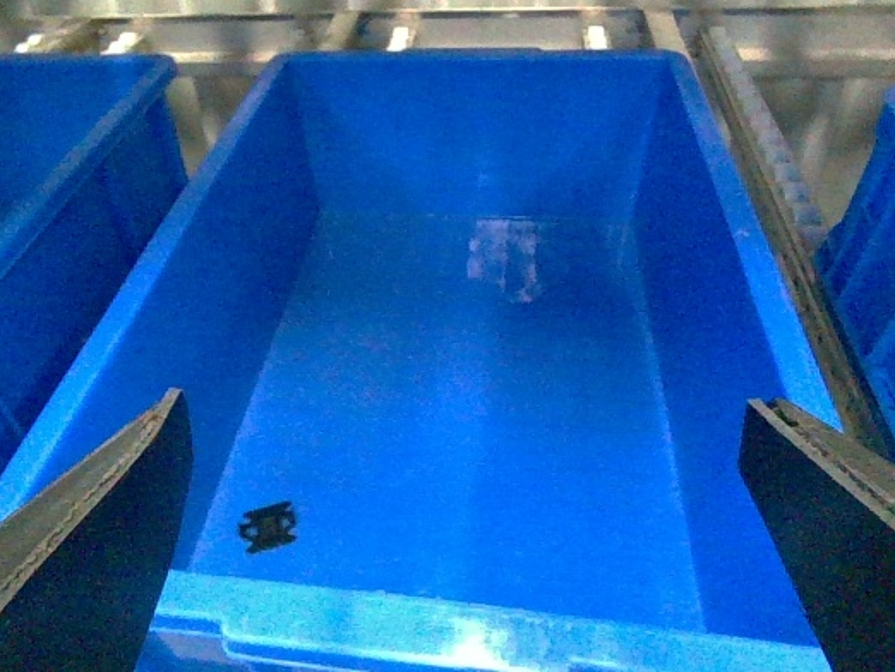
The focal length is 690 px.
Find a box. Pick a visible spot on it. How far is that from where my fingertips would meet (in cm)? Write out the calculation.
Where the fingertips would meet: at (462, 422), depth ≈ 10.0 cm
Box: at (477, 366), depth ≈ 56.0 cm
Ahead = object depth - fingertip depth = 56.0 - 10.0 = 46.0 cm
Right of the fingertips ≈ 4.9 cm
Down from the fingertips ≈ 5.7 cm
Distance = sqrt(ahead^2 + right^2 + down^2) = sqrt(46.0^2 + 4.9^2 + 5.7^2) = 46.6 cm
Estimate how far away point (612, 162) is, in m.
0.662
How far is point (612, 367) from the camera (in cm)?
55.3
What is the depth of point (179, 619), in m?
0.242
